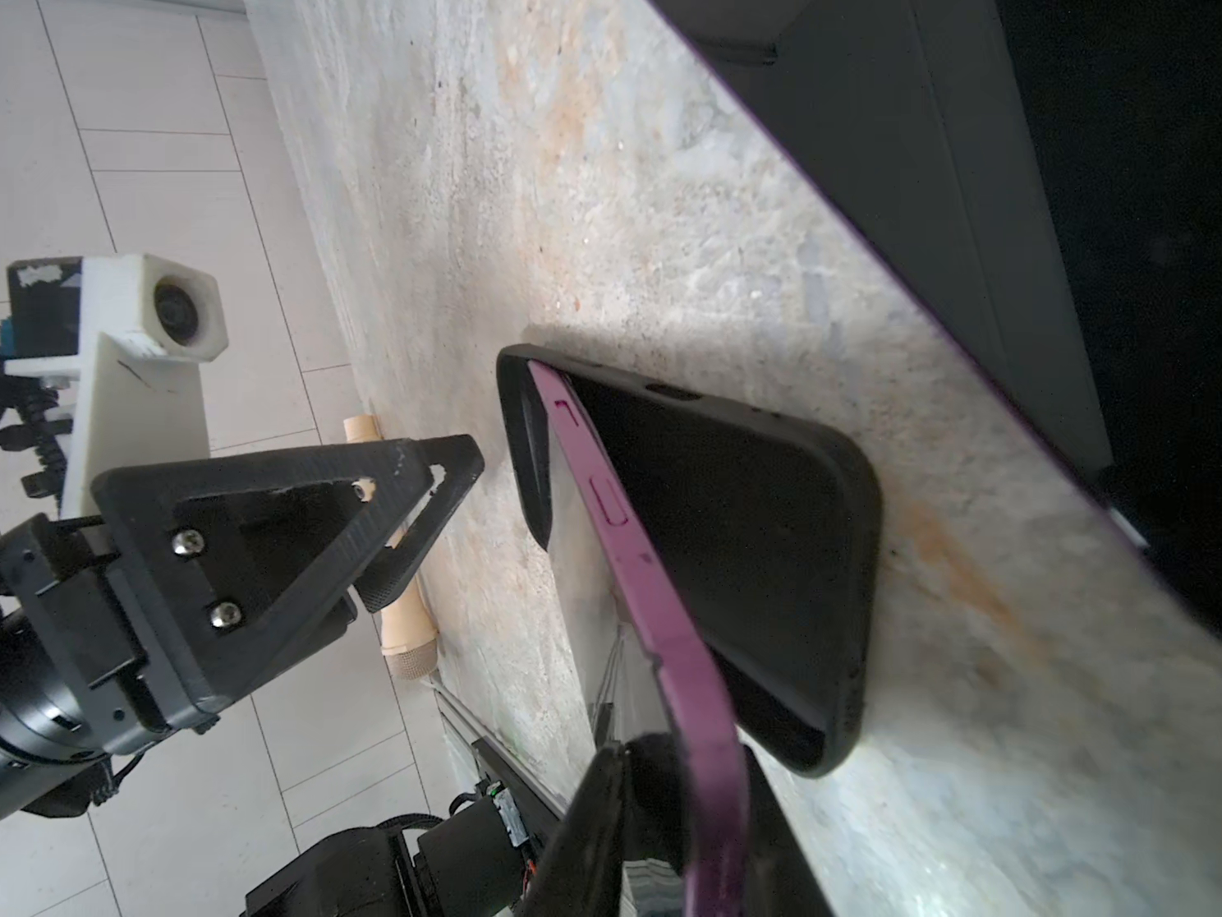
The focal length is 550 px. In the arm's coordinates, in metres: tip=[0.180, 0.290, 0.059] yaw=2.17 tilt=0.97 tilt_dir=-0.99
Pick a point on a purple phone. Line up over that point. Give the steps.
Purple phone: at (654, 634)
Where the gripper would land: (805, 679)
Error right in the image ~ 0.005 m, ignoring height (the point only appears left of the landing spot because of the viewpoint)
Error up in the image ~ 0.036 m
Image right, in the arm's axes = (cos(yaw), sin(yaw)) = (cos(2.17), sin(2.17)) = (-0.564, 0.826)
Image up, in the arm's axes = (-sin(yaw), cos(yaw)) = (-0.826, -0.564)
Move = error right * image right + error up * image up = 0.005 * (-0.564, 0.826) + 0.036 * (-0.826, -0.564) = (-0.033, -0.016) m
Target = tip + move = (0.180, 0.290) + (-0.033, -0.016) = (0.147, 0.274) m
Distance to move = sqrt((-0.033)**2 + (-0.016)**2) = 0.037 m
Lined up before moving (within 0.02 m)? 0.037 >= 0.02, so no
